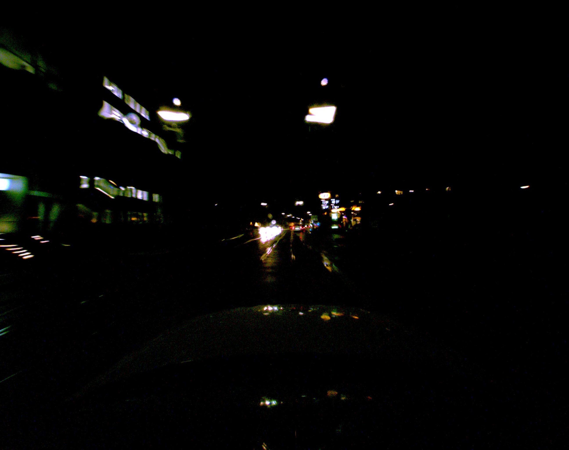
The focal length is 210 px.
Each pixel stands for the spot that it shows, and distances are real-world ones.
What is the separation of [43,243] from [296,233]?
4041cm

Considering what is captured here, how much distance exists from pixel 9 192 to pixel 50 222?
17.5 ft

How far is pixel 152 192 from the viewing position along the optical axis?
108 feet

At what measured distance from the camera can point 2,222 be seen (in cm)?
1508

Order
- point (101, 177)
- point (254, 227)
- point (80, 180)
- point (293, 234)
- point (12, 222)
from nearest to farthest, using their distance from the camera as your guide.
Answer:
1. point (12, 222)
2. point (80, 180)
3. point (101, 177)
4. point (293, 234)
5. point (254, 227)

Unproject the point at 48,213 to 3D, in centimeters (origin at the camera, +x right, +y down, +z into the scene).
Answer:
(-2205, -91, 1954)

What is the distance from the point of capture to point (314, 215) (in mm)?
60853

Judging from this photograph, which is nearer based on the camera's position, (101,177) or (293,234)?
(101,177)

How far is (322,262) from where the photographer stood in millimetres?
8966

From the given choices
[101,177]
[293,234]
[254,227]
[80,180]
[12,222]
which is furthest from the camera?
[254,227]

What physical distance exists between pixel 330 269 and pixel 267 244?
1134cm

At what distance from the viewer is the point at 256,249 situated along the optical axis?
46.7 ft

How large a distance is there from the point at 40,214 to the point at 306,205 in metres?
50.5

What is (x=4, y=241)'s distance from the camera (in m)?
11.1

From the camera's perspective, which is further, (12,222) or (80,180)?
(80,180)

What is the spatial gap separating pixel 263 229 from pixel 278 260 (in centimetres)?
4102

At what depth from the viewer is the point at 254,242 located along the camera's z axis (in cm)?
2044

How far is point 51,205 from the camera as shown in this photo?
19.6m

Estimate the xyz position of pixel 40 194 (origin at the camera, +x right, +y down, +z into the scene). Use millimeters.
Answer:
(-20819, -2408, 17842)

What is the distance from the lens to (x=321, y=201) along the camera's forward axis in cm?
4412

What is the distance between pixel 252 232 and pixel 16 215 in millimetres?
53633

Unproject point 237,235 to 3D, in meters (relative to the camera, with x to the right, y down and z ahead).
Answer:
(-8.63, 2.02, 36.22)

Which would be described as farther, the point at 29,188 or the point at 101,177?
the point at 101,177
